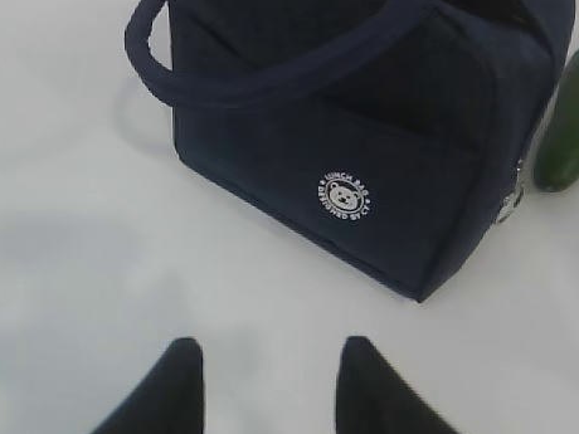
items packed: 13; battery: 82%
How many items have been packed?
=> 13 items
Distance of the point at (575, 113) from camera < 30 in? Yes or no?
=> Yes
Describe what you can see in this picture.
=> A dark navy lunch bag with a round white bear logo sits on a white surface, with the dark tips of a gripper at the bottom and part of a green object at the right edge.
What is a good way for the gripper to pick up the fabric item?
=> Grip it by its strap.
